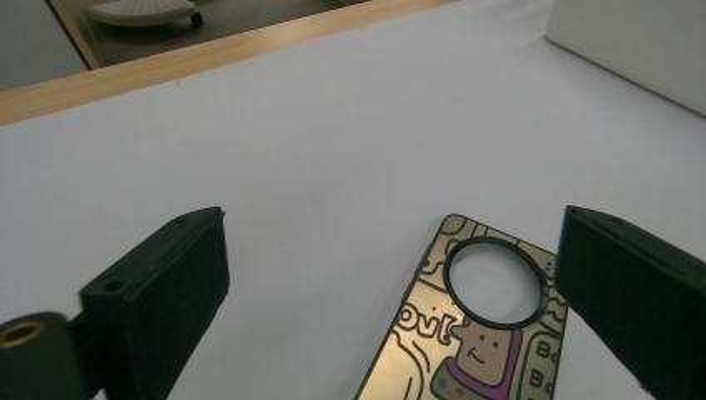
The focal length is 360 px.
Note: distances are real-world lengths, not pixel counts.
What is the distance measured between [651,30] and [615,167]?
0.463 feet

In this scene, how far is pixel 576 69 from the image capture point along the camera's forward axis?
36.1 cm

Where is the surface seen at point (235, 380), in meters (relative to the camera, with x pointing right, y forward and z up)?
(-0.057, 0.174, -0.088)

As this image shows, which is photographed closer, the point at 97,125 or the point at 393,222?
the point at 393,222

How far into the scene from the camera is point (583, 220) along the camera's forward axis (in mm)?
75

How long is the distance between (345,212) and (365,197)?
0.062 ft

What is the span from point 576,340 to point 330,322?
13.1 cm

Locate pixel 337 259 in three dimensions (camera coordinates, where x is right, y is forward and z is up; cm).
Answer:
(-1.0, 21.8, -3.5)

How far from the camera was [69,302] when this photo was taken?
198 millimetres

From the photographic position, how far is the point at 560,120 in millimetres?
308

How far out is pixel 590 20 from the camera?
347 mm

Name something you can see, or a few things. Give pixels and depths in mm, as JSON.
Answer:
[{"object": "case", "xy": [483, 332], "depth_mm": 181}]

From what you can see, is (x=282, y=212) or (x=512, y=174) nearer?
(x=282, y=212)

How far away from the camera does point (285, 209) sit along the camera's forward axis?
0.242 metres

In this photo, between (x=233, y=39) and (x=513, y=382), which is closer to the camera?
(x=513, y=382)

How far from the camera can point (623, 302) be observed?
64mm

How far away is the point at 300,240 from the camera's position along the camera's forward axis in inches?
8.91

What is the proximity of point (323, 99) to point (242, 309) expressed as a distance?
0.196 m
